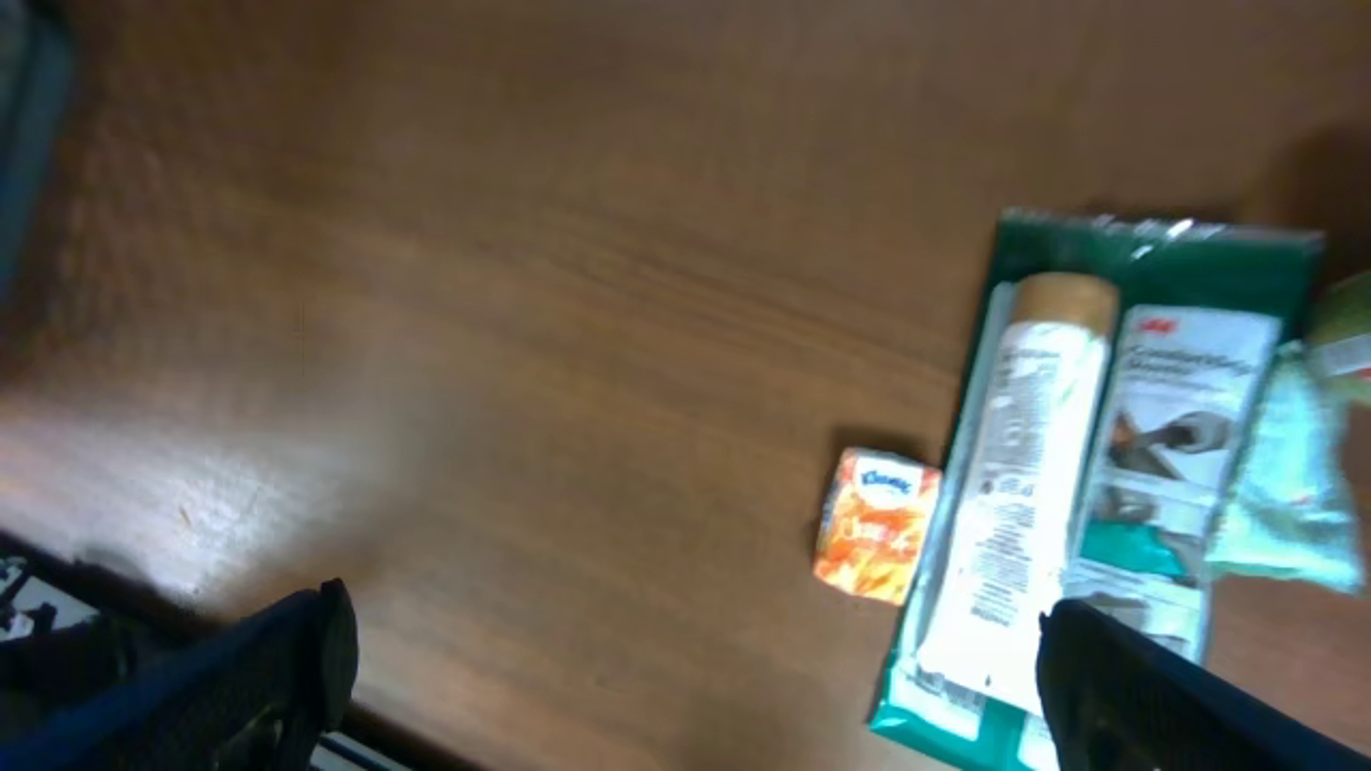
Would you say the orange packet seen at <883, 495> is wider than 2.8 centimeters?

yes

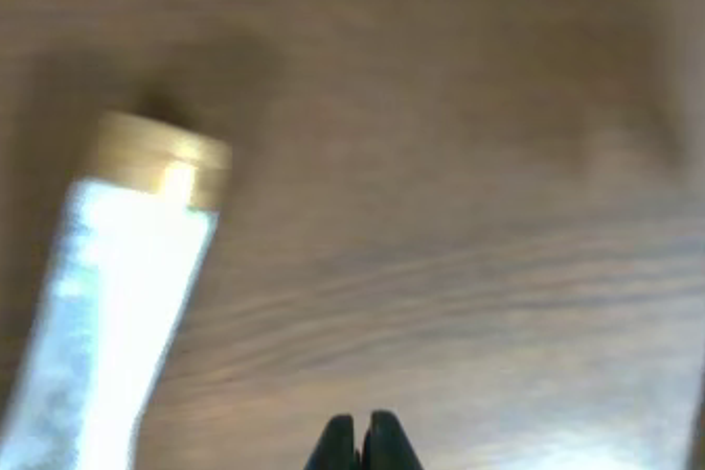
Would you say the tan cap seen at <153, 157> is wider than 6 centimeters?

no

